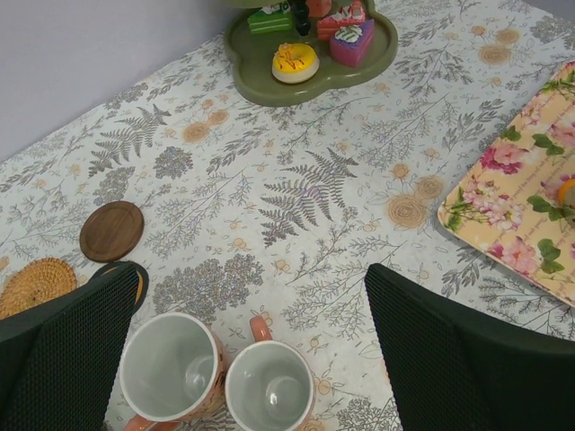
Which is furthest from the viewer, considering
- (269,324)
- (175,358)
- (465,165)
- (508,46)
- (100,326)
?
(508,46)

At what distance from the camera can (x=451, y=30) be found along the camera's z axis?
58.5cm

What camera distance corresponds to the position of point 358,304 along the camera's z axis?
0.398 meters

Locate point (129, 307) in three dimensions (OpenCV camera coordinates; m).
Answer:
(-0.057, 0.033, 0.135)

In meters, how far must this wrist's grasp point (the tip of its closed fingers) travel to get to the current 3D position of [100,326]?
0.059

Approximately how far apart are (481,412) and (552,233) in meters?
0.396

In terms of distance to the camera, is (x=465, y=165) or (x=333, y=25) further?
(x=333, y=25)

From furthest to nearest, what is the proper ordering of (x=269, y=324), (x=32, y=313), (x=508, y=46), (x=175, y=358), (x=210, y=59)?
(x=210, y=59) → (x=508, y=46) → (x=269, y=324) → (x=175, y=358) → (x=32, y=313)

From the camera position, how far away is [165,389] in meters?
0.335

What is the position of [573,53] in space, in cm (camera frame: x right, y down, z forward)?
(36.8, -20.9, 52.6)

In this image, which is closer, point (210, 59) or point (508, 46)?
point (508, 46)

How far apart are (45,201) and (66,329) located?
54.2 cm

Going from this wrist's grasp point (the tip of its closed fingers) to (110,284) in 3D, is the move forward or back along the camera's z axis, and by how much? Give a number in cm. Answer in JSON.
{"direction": "back", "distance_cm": 3.2}

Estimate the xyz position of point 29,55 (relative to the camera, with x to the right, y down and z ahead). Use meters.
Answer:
(-0.369, -0.229, 0.522)

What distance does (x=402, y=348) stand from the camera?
0.117 meters

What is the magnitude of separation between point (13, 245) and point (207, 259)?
29.2cm

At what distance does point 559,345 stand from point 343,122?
474mm

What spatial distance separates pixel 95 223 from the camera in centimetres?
49.4

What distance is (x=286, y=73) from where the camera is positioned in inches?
21.81

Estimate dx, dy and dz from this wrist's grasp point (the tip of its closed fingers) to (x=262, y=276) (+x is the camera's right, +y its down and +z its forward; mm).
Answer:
(-15, 47, 281)

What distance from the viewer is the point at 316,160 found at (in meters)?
0.500

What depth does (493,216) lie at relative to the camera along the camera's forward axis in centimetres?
42.2

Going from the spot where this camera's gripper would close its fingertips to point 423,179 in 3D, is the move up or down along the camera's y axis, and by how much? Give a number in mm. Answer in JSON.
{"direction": "up", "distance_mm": 63}

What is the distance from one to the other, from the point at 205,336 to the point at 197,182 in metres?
0.243

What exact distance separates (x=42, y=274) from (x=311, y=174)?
36.4 centimetres

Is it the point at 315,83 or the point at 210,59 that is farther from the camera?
the point at 210,59

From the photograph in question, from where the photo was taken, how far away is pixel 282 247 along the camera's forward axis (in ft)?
1.455
